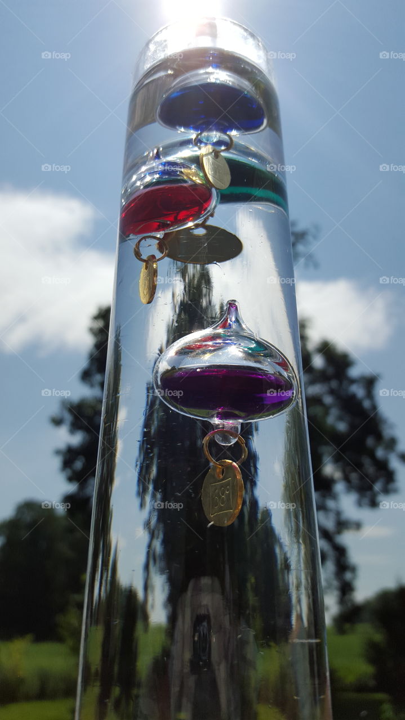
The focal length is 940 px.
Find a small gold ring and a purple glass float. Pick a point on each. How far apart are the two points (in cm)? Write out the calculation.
Small gold ring: pixel (232, 436), depth ≈ 18.2 cm
Purple glass float: pixel (226, 375), depth ≈ 17.1 cm
Gap in the image plane ≈ 1.2 cm
Depth gap = 18.2 - 17.1 = 1.1 cm
Total distance = √(gap in the image plane² + depth gap²) = √(1.2² + 1.1²) = 1.6 cm
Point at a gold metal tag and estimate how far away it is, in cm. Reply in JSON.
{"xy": [203, 244], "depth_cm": 21.0}
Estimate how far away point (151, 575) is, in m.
0.187
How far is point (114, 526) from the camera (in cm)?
19.6
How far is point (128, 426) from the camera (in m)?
0.202
